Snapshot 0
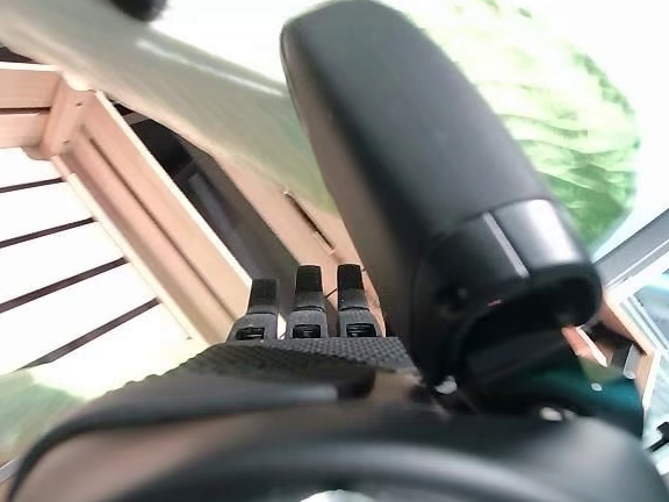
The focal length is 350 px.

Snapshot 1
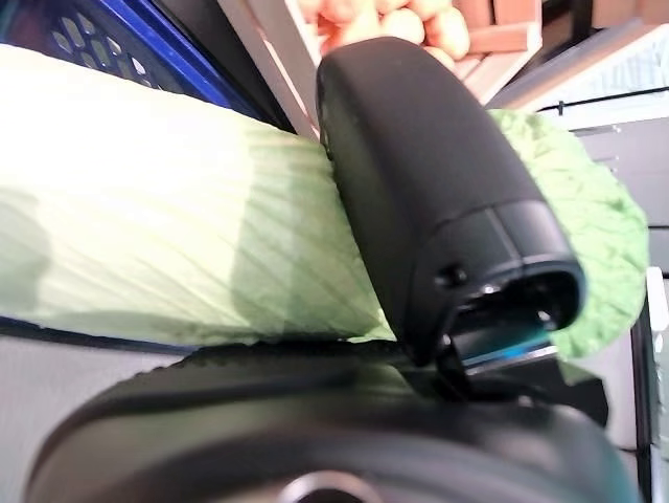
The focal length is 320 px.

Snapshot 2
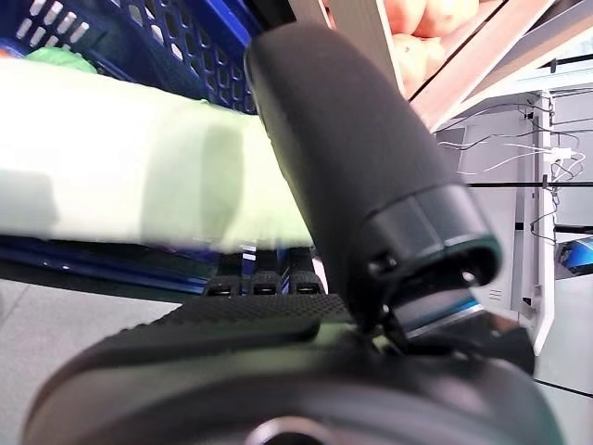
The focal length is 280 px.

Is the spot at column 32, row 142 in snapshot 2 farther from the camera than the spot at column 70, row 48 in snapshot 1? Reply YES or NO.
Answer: NO.
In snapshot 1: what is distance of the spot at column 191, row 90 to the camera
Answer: 37.3 cm.
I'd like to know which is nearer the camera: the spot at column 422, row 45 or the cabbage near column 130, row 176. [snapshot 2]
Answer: The cabbage near column 130, row 176.
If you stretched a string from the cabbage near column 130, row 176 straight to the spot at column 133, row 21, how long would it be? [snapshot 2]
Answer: 30.3 cm.
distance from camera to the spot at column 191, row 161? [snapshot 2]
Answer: 13.8 cm.
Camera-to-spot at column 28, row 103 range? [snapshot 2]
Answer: 12.4 cm.
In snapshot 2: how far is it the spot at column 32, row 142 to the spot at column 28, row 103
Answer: 1.7 cm.
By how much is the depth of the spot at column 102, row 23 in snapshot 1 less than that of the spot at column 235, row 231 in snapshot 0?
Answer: 14.8 cm.
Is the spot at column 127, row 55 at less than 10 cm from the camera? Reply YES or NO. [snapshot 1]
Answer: NO.
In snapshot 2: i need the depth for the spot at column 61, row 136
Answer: 12.9 cm.
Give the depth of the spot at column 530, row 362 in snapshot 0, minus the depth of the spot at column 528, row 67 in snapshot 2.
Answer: -31.7 cm.
